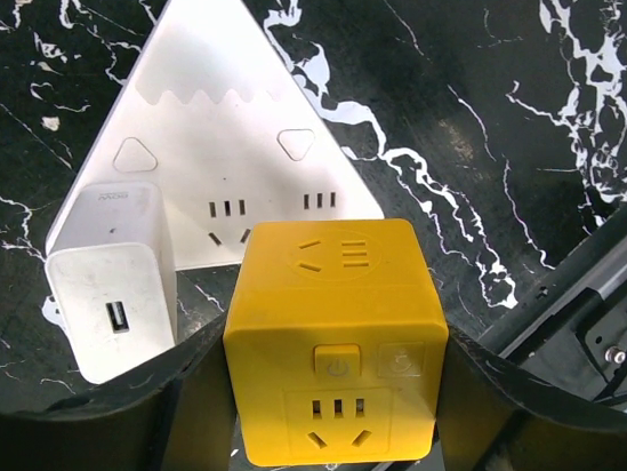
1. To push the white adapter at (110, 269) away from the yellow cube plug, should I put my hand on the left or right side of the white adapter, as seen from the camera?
right
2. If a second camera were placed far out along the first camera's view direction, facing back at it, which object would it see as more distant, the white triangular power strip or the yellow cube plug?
the yellow cube plug
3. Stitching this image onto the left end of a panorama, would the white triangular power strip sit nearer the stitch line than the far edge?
no
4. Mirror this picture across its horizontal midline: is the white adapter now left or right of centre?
left
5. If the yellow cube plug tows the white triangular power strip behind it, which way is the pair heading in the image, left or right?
right
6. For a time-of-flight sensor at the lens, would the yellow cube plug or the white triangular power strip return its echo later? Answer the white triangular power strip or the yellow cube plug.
the white triangular power strip
